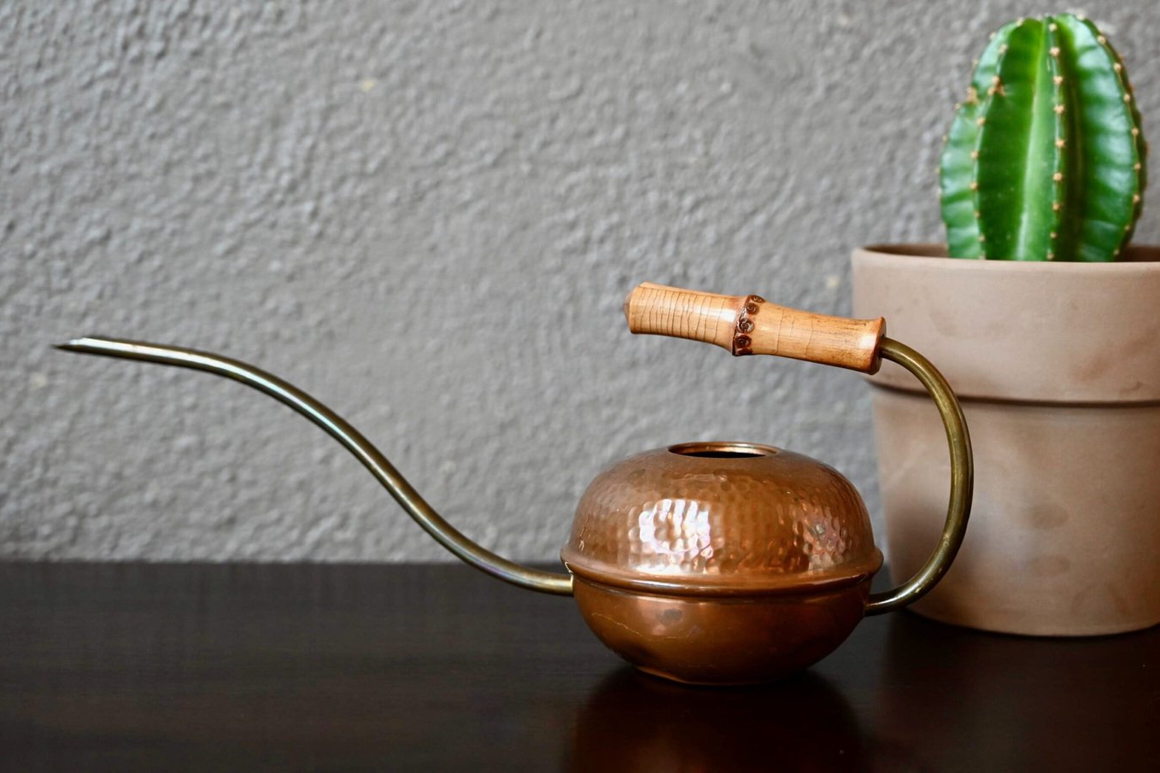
> dist the terracotta pot at column 1053, row 426 to the spot at column 788, row 583? Round it.
15 centimeters.
> Which is closer: the copper watering can at column 693, row 508, the spot at column 481, row 334?
The copper watering can at column 693, row 508.
> Estimate the distance between the camera and the wooden handle grip. Round it.
75 centimeters.
> How much distance separates the camera from the spot at column 788, row 583? Round it.
71 centimeters.
> How far does the long curved spout at column 343, row 437 lie from the point of view of this shot? Round it.
77 centimeters.
> What distance is the spot at column 132, row 471 from the camera at? Round it.
93 centimeters.
